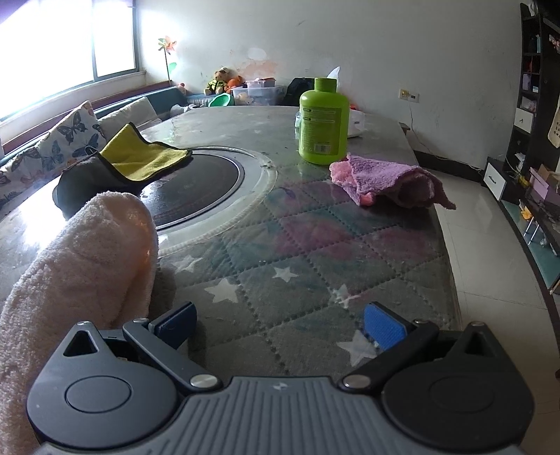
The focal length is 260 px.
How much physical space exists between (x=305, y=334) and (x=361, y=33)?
2420mm

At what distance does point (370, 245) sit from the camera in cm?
20.9

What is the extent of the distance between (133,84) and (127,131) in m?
2.916

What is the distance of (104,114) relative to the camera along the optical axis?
1.619 meters

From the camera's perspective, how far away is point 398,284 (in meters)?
0.174

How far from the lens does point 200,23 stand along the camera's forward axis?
190.0 cm

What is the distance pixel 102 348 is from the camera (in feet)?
0.203

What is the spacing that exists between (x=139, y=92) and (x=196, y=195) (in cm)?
286.4

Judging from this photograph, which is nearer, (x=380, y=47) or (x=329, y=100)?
(x=329, y=100)

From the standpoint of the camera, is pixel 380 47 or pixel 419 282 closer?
pixel 419 282

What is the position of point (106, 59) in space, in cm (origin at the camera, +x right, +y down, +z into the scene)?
(-197.1, -208.6, 194.2)

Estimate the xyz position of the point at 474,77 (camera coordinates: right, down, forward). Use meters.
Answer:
(1.667, -1.401, 1.405)

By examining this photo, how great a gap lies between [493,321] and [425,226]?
107.0cm

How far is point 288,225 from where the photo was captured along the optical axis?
0.767ft

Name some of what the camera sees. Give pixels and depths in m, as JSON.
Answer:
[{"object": "round black hob", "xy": [196, 191], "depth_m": 0.304}, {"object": "pink-purple cloth", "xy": [389, 179], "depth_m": 0.236}, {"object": "lime-green bottle", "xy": [324, 123], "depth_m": 0.309}, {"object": "pale pink towel", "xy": [77, 266], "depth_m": 0.116}]

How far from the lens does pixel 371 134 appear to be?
1.660 ft

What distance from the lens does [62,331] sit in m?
0.090

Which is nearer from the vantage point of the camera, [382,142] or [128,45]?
[382,142]
